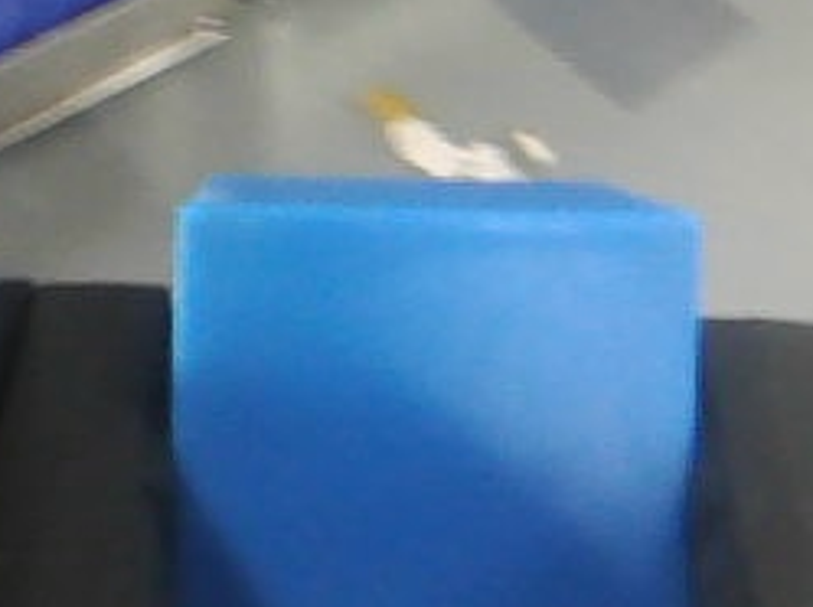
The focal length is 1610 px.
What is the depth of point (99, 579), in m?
0.096
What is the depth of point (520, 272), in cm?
11.3
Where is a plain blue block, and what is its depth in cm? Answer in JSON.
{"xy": [439, 376], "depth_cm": 11.5}
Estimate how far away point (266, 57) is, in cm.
136.4
